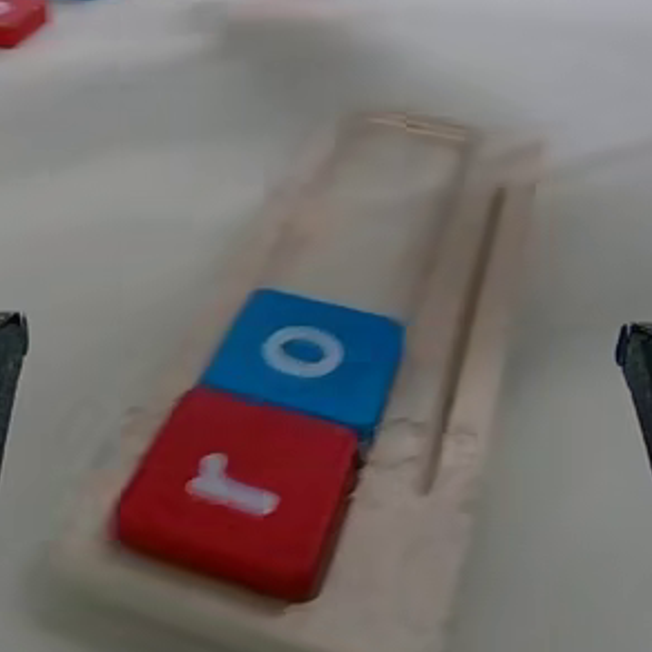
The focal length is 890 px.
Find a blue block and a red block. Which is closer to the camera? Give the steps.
Blue block: pixel (320, 358), depth ≈ 18.2 cm
Red block: pixel (242, 485), depth ≈ 15.4 cm
Comparison: 15.4 < 18.2
Closer: red block
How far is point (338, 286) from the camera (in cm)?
22.1
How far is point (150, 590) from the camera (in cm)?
14.7
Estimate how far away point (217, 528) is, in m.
0.147
